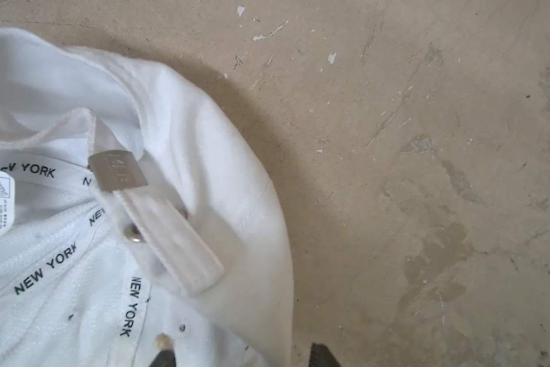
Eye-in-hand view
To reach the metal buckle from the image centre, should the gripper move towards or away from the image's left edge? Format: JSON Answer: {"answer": "towards"}
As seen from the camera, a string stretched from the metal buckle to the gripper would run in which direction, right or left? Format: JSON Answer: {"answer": "right"}
